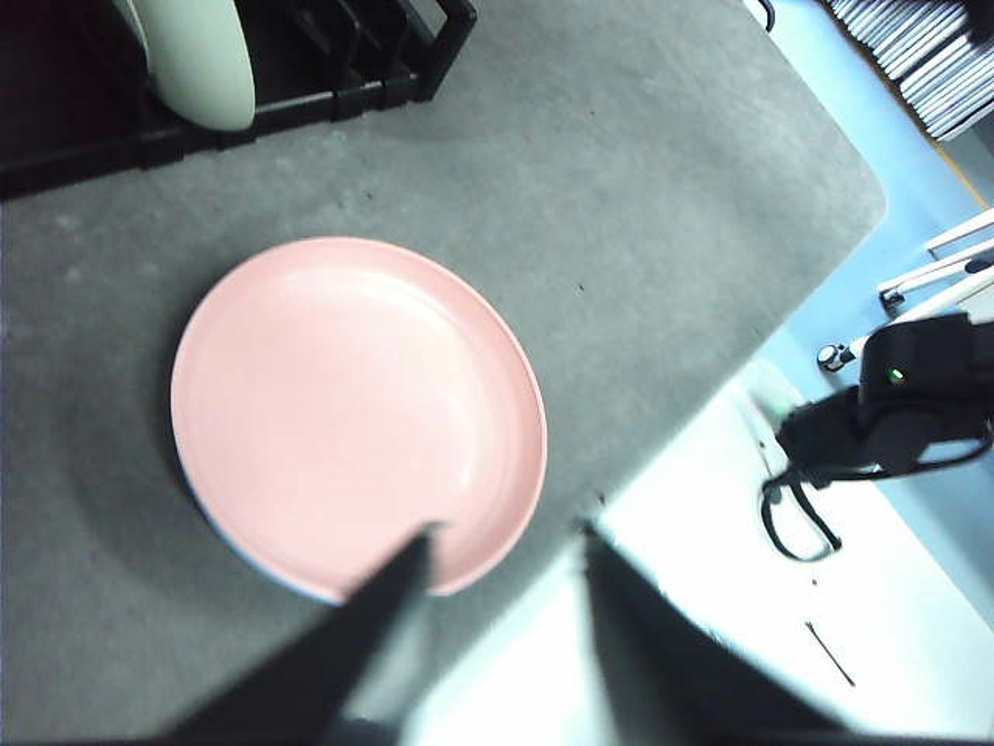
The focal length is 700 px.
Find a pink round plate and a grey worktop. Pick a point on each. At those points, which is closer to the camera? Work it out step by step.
Pink round plate: pixel (359, 411), depth ≈ 39.0 cm
Grey worktop: pixel (653, 233), depth ≈ 59.6 cm
Depths: 39.0 < 59.6
Closer: pink round plate
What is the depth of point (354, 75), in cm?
46.4
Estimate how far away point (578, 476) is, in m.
0.456
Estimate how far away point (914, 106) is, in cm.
328.9
